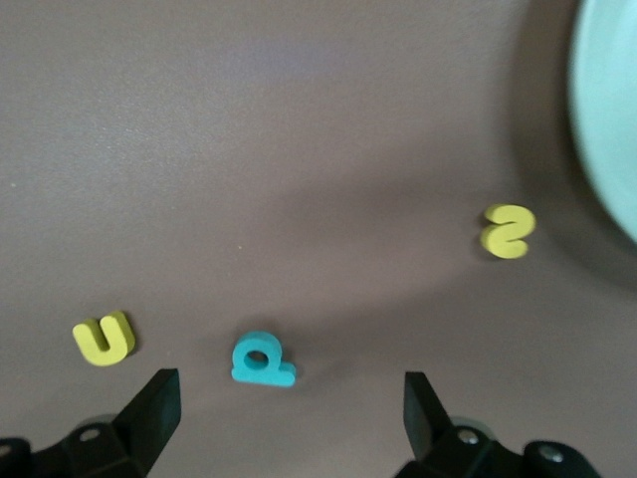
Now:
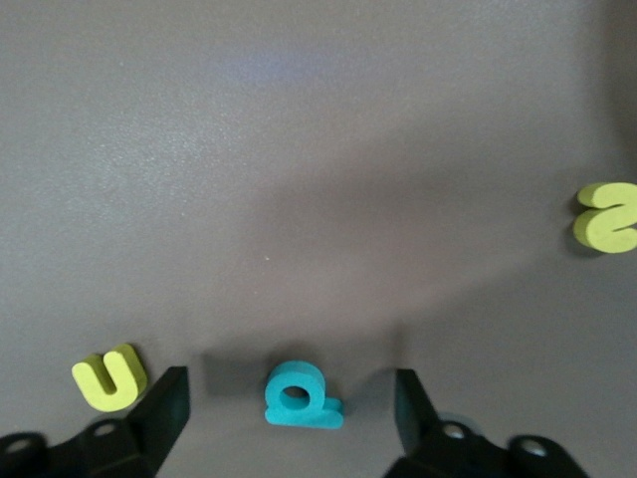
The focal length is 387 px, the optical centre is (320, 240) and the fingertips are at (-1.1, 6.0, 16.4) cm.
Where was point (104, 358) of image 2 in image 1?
[100, 322]
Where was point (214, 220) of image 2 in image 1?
[198, 214]
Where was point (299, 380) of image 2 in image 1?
[261, 346]
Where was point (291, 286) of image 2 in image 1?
[258, 270]
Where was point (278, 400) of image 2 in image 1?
[242, 362]
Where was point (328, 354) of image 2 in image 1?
[285, 326]
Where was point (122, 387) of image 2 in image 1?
[115, 346]
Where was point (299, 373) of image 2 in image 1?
[261, 341]
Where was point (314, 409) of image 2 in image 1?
[271, 370]
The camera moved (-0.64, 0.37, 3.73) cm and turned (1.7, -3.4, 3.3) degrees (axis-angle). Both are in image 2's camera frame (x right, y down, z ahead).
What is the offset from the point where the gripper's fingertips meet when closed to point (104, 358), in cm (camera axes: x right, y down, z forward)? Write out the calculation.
Match in image 1: (100, 322)
Lens distortion: small
Corrected for the turn = (100, 322) rotated by (-1.7, 3.4, -3.3) degrees = (133, 343)
Disparity in x = 133 - 104 = 29 px
Pixels from centre = 133 - 320 = -187 px
Depth = (focal length × move right - pixels from centre × move ahead) / disparity = (387 × (-0.64) - (-187) × 3.73) / 29 = (-247.68 - (-697.51)) / 29 = 449.83 / 29 = 15.5 cm
Right of the camera ≈ -8.8 cm
Down from the camera ≈ 4.8 cm
From the fingertips = (right, down, depth) - fingertips = (-8.8, 4.8, 15.5) - (-1.1, 6.0, 16.4) = (-7.7, -1.2, -0.9) cm
If I closed now, would that point be between the fingertips? no
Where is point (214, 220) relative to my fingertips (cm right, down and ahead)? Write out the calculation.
Match in image 1: (198, 214)
Lens distortion: small
Corrected for the turn = (198, 214) rotated by (-1.7, 3.4, -3.3) degrees = (222, 232)
Disparity in y = 232 - 220 = 12 px
Pixels from centre = 232 - 240 = -8 px
Depth = (focal length × move down - pixels from centre × move ahead) / disparity = (387 × 0.37 - (-8) × 3.73) / 12 = (143.19 - (-29.84)) / 12 = 173.03 / 12 = 14.4 cm
Right of the camera = (x - centre x) × depth / focal length = (214 - 320) × 14.4 / 387 = -3.9 cm
Down from the camera = (y - centre y) × depth / focal length = (220 - 240) × 14.4 / 387 = -0.7 cm
From the fingertips = (right, down, depth) - fingertips = (-3.9, -0.7, 14.4) - (-1.1, 6.0, 16.4) = (-2.8, -6.7, -2.0) cm
If I closed now, would that point be between the fingertips? no
